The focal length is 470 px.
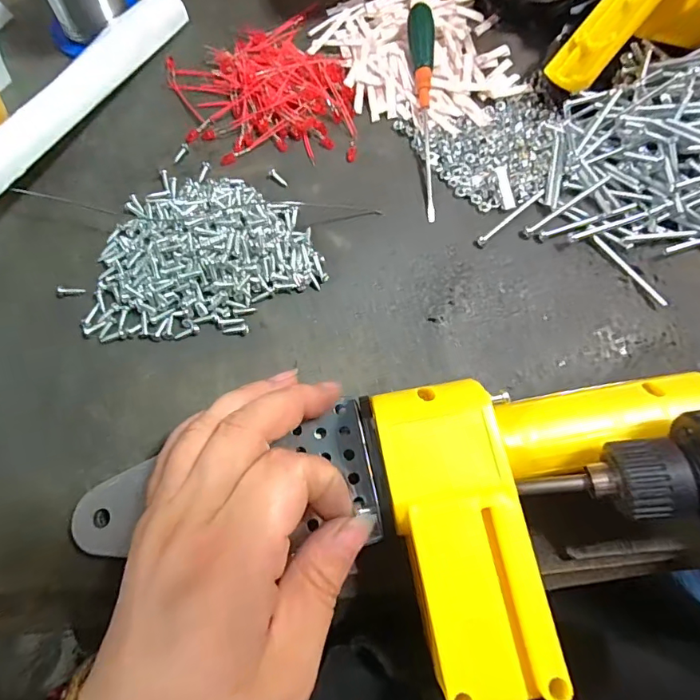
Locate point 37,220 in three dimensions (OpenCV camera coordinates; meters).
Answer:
(-0.187, -0.077, 0.259)

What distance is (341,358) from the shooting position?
9.89 inches

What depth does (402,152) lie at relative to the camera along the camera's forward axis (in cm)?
29.3

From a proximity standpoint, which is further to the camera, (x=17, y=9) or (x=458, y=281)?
(x=17, y=9)

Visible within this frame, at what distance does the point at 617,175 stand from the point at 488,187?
0.076 metres

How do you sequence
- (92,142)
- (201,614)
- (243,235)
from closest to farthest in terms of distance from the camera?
(201,614)
(243,235)
(92,142)

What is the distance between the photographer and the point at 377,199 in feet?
0.921

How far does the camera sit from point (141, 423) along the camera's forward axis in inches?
9.10

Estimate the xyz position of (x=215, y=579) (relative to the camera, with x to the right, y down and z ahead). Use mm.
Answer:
(-42, 70, 148)

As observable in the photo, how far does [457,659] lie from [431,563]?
0.100 feet

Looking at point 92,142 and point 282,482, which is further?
point 92,142

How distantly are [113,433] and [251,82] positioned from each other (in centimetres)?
22.9

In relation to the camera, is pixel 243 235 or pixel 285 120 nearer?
pixel 243 235

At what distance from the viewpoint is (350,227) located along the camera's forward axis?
274 mm

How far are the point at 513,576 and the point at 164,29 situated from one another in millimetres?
373

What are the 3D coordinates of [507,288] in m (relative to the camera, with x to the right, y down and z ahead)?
(0.088, -0.035, 0.267)

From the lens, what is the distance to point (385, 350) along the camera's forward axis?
10.01 inches

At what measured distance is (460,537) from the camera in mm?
185

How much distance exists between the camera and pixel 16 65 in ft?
0.943

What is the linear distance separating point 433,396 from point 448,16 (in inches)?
10.92

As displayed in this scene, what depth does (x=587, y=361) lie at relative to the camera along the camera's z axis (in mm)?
255

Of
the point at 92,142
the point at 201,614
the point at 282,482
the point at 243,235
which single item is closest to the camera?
the point at 201,614

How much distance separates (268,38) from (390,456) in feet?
0.952
